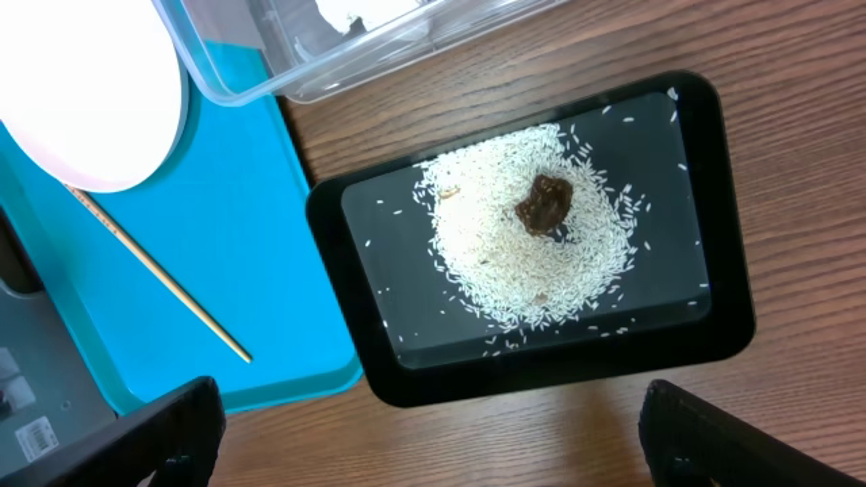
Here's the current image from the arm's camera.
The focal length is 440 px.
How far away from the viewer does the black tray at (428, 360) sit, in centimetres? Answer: Maybe 37.2 cm.
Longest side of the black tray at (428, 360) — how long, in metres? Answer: I'd say 0.276 m.
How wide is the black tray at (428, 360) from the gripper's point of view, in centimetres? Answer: I'd put it at 19.4 cm.
